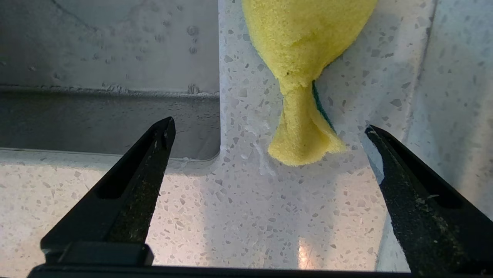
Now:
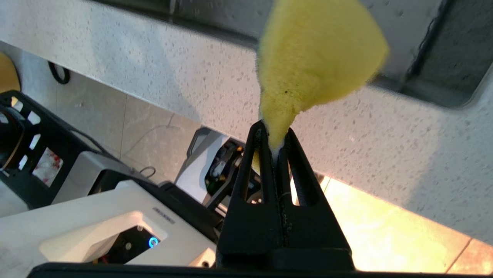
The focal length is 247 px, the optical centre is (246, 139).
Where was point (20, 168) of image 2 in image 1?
out of view
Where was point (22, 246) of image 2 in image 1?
out of view
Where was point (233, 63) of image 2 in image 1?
out of view
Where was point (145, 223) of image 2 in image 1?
out of view
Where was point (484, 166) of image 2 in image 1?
[264, 228]
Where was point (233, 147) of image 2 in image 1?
hidden
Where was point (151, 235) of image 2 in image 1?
out of view
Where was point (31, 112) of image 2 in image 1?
out of view
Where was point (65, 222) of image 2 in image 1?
out of view
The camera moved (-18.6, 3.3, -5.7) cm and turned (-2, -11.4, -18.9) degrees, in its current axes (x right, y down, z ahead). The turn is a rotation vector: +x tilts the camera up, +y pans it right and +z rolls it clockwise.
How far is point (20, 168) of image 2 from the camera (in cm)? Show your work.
In image 1: out of view, so can't triangulate
Depth by eye ≈ 46.5 cm
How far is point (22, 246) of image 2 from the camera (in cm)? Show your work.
In image 1: out of view, so can't triangulate
Depth by eye ≈ 21.3 cm
